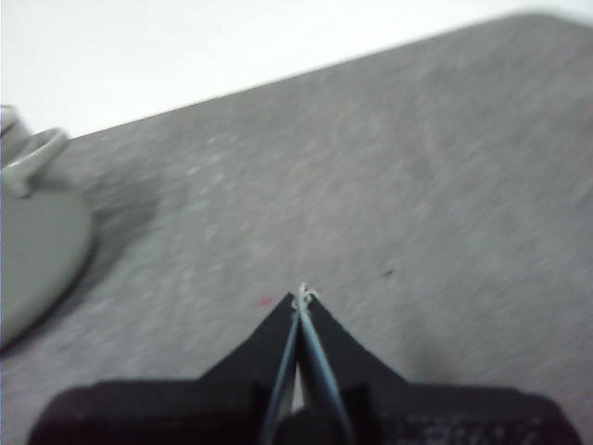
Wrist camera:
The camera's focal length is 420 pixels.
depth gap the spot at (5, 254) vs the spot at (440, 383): 89 mm
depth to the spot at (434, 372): 223 mm
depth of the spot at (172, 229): 411 mm
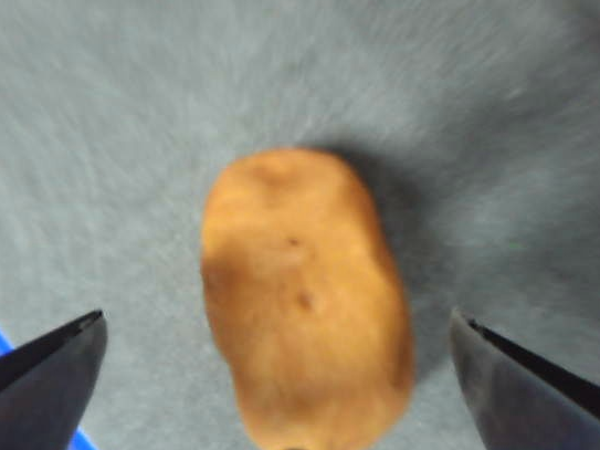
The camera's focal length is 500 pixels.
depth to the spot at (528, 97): 168 mm
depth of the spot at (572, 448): 89 mm
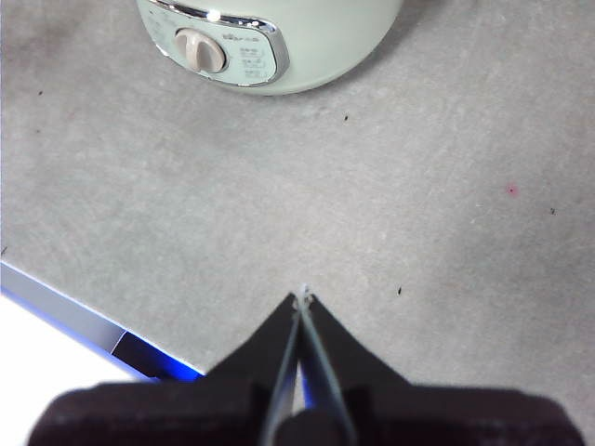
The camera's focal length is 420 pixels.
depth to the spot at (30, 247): 372 mm
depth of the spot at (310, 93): 399 mm
